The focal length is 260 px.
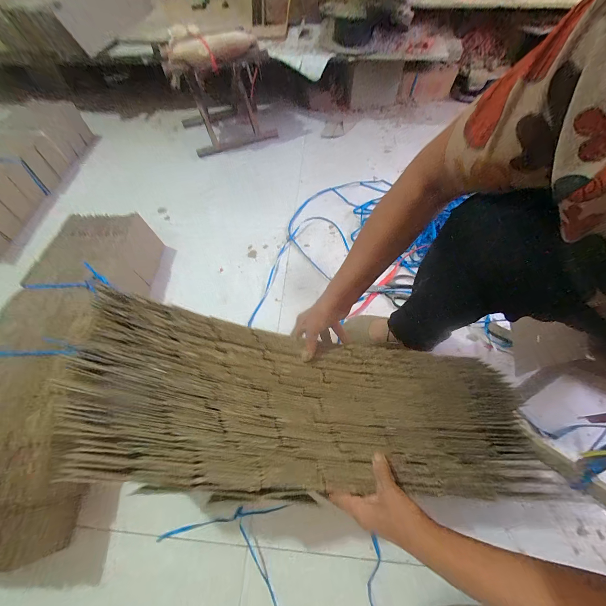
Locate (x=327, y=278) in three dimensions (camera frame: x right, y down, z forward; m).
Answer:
(0.071, -0.071, 0.757)

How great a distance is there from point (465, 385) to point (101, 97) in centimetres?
192.0

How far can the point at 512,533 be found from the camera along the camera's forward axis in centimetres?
47.6

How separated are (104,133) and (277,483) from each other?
1.505 m

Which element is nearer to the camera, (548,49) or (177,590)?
(548,49)

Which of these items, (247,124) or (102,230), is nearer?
(102,230)

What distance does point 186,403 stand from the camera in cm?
39.7

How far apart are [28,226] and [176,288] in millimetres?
561

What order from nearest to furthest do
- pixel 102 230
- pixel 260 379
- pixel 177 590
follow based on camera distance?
pixel 260 379, pixel 177 590, pixel 102 230

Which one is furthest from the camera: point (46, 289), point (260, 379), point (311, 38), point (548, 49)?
point (311, 38)

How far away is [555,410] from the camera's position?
622 millimetres

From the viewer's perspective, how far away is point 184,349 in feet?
1.437

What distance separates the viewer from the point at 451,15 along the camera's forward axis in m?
1.072

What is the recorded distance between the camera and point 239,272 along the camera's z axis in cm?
79.6

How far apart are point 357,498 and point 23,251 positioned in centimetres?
115.6

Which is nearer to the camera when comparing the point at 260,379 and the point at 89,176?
the point at 260,379

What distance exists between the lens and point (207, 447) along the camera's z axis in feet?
1.200

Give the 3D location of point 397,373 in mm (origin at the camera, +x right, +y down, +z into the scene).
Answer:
(159, 118, 444)

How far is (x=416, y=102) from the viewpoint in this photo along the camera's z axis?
1272 millimetres

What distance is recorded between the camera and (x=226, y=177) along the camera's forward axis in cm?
126.5

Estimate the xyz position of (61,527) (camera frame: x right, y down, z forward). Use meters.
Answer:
(-0.390, 0.364, 0.428)

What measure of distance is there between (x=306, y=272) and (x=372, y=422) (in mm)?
470

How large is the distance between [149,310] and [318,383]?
318 millimetres
